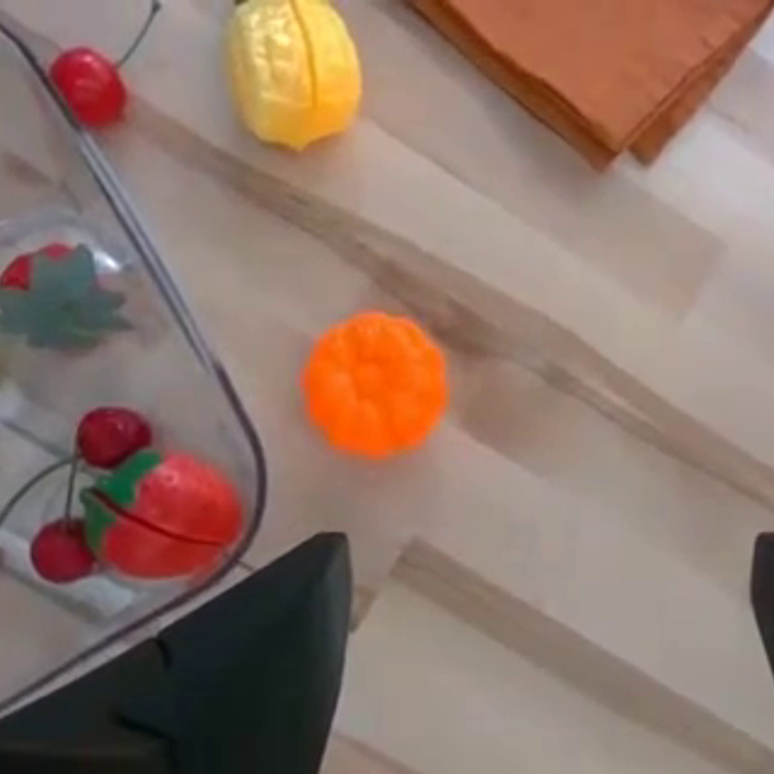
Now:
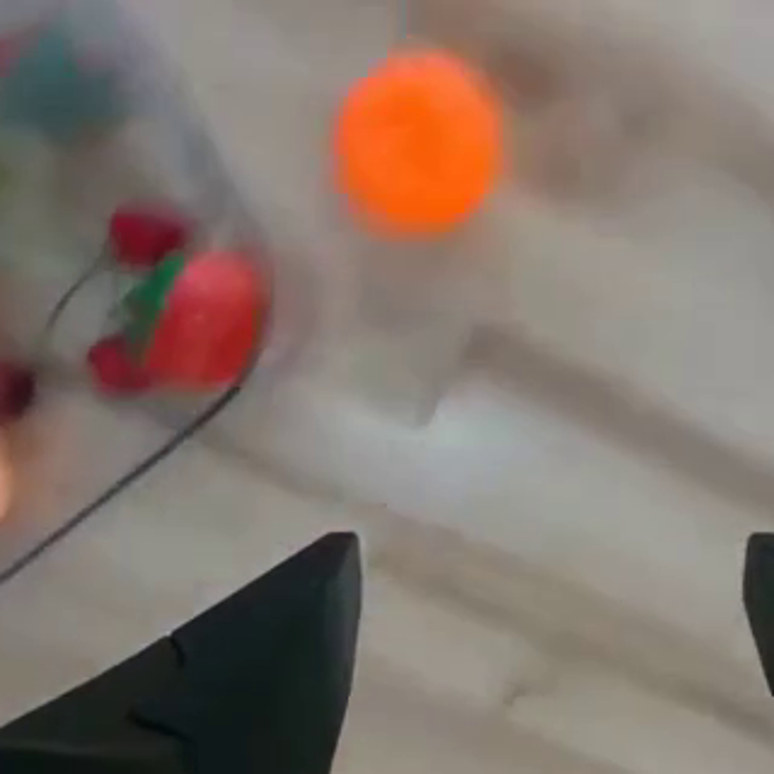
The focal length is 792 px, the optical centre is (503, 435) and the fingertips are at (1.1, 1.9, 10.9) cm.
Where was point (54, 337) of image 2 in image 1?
[6, 522]
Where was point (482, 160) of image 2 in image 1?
[430, 404]
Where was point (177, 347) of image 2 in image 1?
[136, 536]
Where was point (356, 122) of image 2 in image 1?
[324, 362]
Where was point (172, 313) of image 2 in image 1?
[139, 502]
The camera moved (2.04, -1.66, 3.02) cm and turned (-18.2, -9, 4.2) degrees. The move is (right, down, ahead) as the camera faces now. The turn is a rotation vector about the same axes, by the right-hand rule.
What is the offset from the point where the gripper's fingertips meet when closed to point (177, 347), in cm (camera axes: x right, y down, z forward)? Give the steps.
Same point in image 1: (136, 536)
Lens distortion: small
Corrected for the turn = (136, 536) rotated by (18.2, 9, -4.2) degrees = (276, 304)
Shift in x = 276 - 177 = 99 px
Pixels from centre = 276 - 503 = -227 px
Depth = (focal length × move right - pixels from centre × move ahead) / shift = (792 × 2.04 - (-227) × 3.02) / 99 = (1615.68 - (-685.54)) / 99 = 2301.22 / 99 = 23.2 cm
Right of the camera = (x - centre x) × depth / focal length = (177 - 503) × 23.2 / 792 = -9.5 cm
Down from the camera = (y - centre y) × depth / focal length = (347 - 435) × 23.2 / 792 = -2.6 cm
Offset = (right, down, depth) - fingertips = (-9.5, -2.6, 23.2) - (1.1, 1.9, 10.9) = (-10.6, -4.5, 12.3) cm
Between the fingers? no
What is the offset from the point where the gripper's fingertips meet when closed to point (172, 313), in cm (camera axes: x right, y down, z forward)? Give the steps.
Same point in image 1: (139, 502)
Lens distortion: small
Corrected for the turn = (139, 502) rotated by (18.2, 9, -4.2) degrees = (273, 271)
Shift in x = 273 - 172 = 101 px
Pixels from centre = 273 - 503 = -230 px
Depth = (focal length × move right - pixels from centre × move ahead) / shift = (792 × 2.04 - (-230) × 3.02) / 101 = (1615.68 - (-694.6)) / 101 = 2310.28 / 101 = 22.9 cm
Right of the camera = (x - centre x) × depth / focal length = (172 - 503) × 22.9 / 792 = -9.6 cm
Down from the camera = (y - centre y) × depth / focal length = (313 - 435) × 22.9 / 792 = -3.5 cm
Offset = (right, down, depth) - fingertips = (-9.6, -3.5, 22.9) - (1.1, 1.9, 10.9) = (-10.7, -5.4, 12.0) cm
Between the fingers? no
